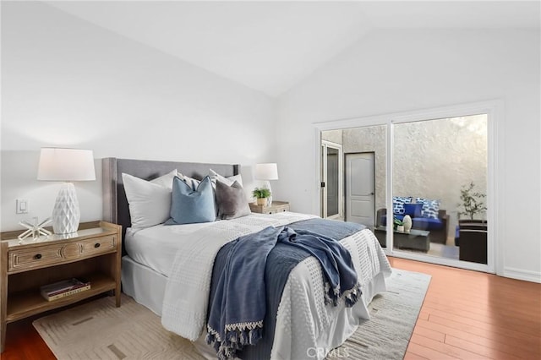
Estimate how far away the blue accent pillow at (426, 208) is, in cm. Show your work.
Opposite edges: (416, 202), (439, 202)
Physical span ~ 33.5 cm
Span in the image = 439 - 416 = 23 px
Focal length ~ 270 px
Distance from the camera = focal length * physical span / span in the image = 270 * 33.5 / 23 = 393.3 cm
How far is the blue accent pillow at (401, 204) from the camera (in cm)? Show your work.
Opposite edges: (392, 201), (412, 201)
Physical span ~ 29.2 cm
Span in the image = 412 - 392 = 20 px
Distance from the camera = focal length * physical span / span in the image = 270 * 29.2 / 20 = 394.2 cm
